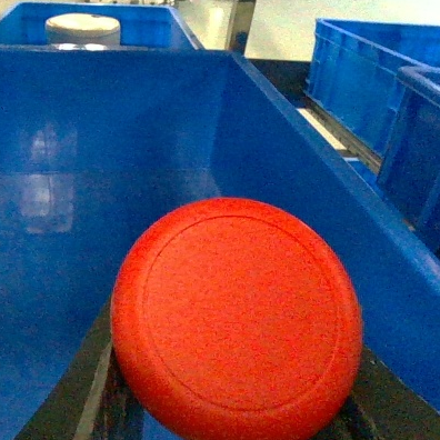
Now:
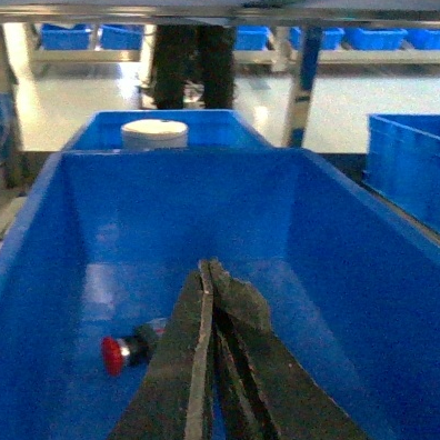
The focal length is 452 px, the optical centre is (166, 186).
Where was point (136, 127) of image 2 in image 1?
[61, 21]
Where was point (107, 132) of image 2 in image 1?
[31, 26]
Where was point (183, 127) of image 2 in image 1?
[115, 24]
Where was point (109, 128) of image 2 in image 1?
[33, 21]
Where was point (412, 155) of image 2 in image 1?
[353, 64]
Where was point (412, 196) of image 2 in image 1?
[349, 108]
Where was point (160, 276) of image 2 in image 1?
[76, 187]
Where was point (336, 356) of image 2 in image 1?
hidden
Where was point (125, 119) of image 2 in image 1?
[51, 12]
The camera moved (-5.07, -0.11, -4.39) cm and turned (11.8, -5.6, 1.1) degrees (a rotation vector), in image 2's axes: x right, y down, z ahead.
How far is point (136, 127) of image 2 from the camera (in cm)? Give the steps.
Same point in image 1: (61, 21)
Lens distortion: small
Corrected for the turn = (61, 21) rotated by (-11.8, 5.6, -1.1) degrees = (109, 124)
Disparity in x = 109 - 136 = -27 px
Pixels from centre = 109 - 166 = -57 px
Depth = (focal length · move right - pixels from centre · move ahead) / disparity = (452 · (-5.07) - (-57) · (-4.39)) / (-27) = (-2291.64 - 250.23) / (-27) = -2541.87 / (-27) = 94.1 cm
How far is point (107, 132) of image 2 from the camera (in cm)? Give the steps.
Same point in image 1: (31, 26)
Lens distortion: small
Corrected for the turn = (31, 26) rotated by (-11.8, 5.6, -1.1) degrees = (81, 129)
Disparity in x = 81 - 107 = -26 px
Pixels from centre = 81 - 166 = -85 px
Depth = (focal length · move right - pixels from centre · move ahead) / disparity = (452 · (-5.07) - (-85) · (-4.39)) / (-26) = (-2291.64 - 373.15) / (-26) = -2664.79 / (-26) = 102.5 cm
